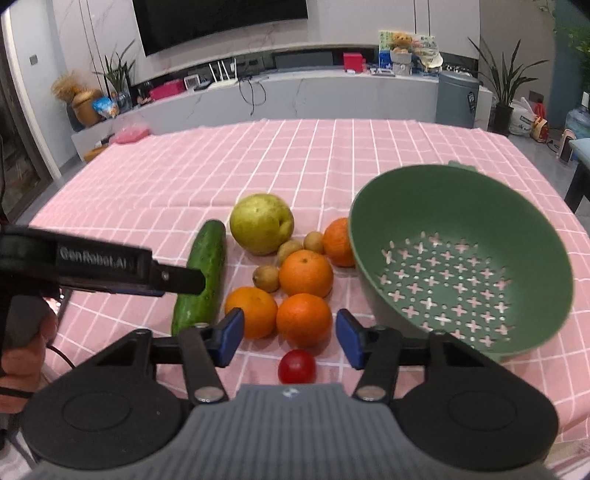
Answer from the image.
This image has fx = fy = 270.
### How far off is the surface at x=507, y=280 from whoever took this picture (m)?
Roughly 0.209 m.

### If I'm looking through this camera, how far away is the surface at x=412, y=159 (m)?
0.408 m.

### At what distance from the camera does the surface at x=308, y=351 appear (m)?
Looks like 0.213 m.

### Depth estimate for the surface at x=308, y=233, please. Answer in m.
About 0.284 m from the camera.

